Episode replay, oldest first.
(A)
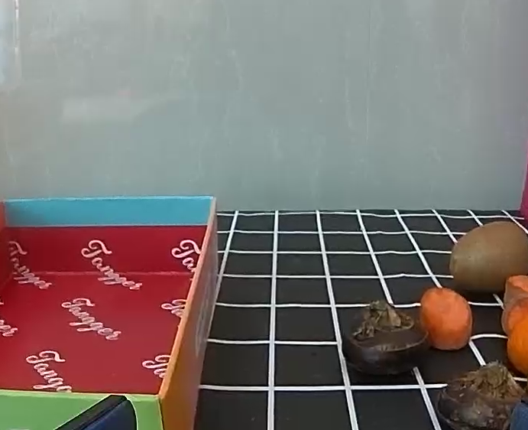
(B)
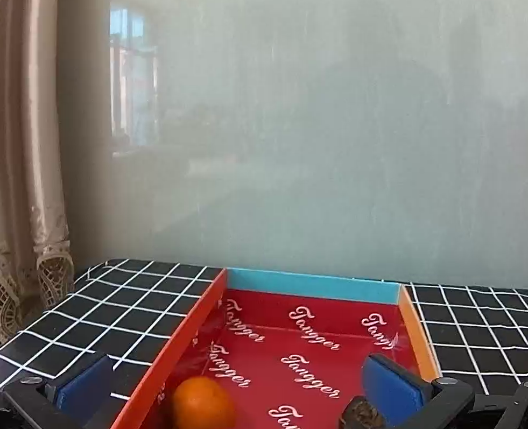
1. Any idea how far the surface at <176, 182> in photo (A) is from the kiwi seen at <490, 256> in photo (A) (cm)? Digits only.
34.6
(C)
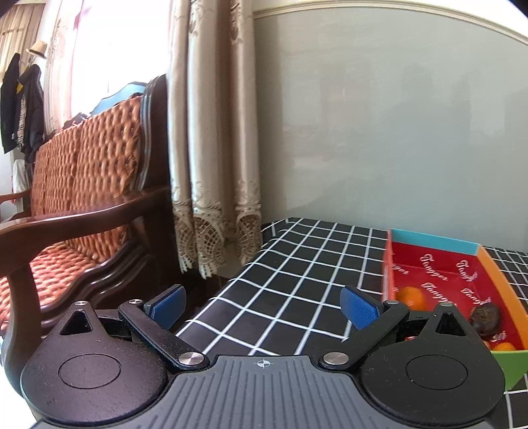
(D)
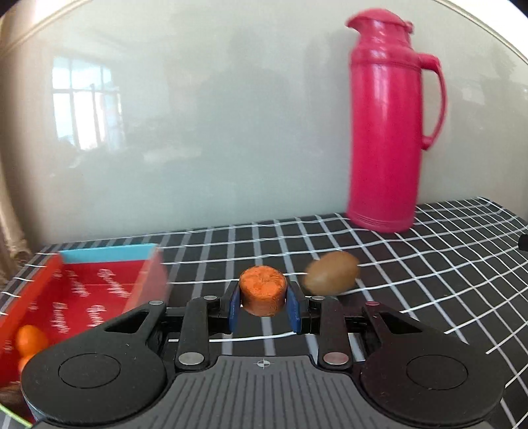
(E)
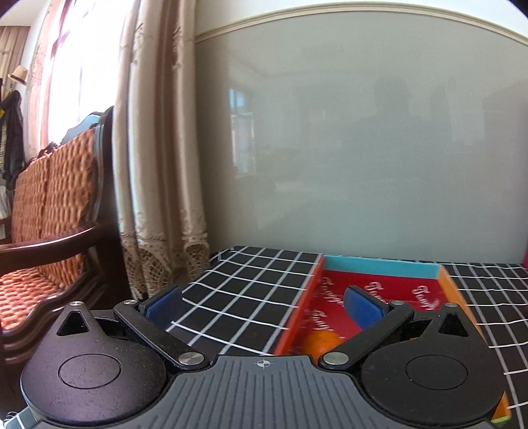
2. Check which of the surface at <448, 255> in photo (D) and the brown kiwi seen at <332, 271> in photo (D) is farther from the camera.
surface at <448, 255> in photo (D)
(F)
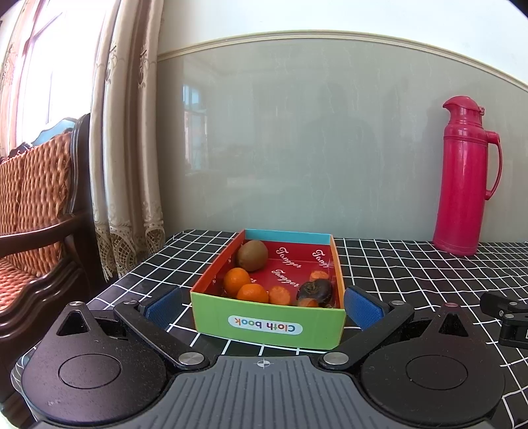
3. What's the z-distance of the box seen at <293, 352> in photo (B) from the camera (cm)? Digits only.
33.5
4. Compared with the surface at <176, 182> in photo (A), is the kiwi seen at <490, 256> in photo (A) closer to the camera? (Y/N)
Y
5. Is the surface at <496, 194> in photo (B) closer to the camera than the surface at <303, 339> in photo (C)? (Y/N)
N
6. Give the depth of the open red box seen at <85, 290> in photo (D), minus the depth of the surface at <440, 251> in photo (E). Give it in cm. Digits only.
-14.6
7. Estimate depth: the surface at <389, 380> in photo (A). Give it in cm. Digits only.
28.4
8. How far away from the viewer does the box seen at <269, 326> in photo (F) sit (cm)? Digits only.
24.2
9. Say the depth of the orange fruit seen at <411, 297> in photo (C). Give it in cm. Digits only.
21.2
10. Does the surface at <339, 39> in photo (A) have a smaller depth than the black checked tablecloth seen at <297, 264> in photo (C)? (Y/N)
N
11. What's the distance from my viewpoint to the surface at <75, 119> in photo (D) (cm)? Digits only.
35.5
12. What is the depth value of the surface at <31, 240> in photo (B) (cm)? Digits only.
55.0
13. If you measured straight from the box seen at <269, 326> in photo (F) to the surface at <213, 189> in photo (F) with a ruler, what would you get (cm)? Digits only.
50.5
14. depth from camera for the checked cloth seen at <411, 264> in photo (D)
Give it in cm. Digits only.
29.6
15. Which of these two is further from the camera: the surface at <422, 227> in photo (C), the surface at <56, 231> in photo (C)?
surface at <422, 227> in photo (C)
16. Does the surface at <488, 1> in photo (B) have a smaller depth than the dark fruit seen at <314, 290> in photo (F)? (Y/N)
N
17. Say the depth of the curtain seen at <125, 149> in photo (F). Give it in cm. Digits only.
57.1
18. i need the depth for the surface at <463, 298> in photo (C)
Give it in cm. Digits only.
24.8
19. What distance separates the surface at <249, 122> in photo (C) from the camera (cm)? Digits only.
51.5
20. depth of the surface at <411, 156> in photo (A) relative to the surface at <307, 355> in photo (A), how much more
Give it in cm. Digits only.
27.3
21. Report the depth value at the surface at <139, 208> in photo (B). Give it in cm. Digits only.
59.6
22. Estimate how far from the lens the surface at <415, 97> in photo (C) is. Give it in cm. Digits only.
40.2
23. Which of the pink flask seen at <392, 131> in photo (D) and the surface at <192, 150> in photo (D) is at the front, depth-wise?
pink flask seen at <392, 131> in photo (D)
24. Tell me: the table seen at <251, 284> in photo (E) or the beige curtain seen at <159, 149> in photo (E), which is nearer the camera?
table
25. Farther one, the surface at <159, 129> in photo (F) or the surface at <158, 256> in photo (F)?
surface at <159, 129> in photo (F)
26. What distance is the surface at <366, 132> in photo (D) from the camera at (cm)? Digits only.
34.3
